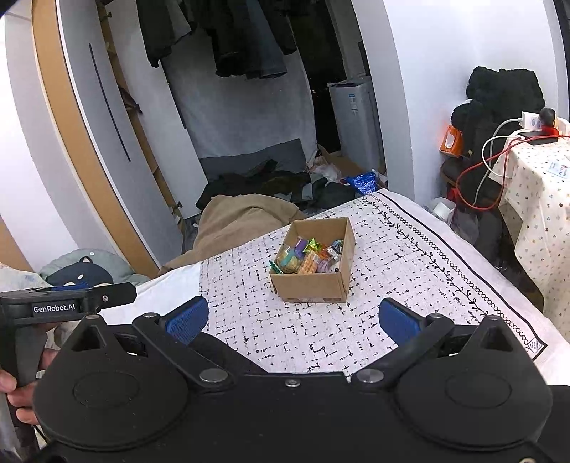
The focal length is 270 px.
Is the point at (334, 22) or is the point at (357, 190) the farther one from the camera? the point at (334, 22)
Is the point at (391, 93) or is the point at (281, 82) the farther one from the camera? the point at (281, 82)
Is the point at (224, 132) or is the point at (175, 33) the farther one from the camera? the point at (224, 132)
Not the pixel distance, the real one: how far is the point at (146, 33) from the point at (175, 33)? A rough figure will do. 0.2 meters
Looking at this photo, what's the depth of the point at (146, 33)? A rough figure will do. 1.0 meters
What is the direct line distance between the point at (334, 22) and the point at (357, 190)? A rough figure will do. 1.6 meters
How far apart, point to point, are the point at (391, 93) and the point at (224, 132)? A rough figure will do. 1.4 meters
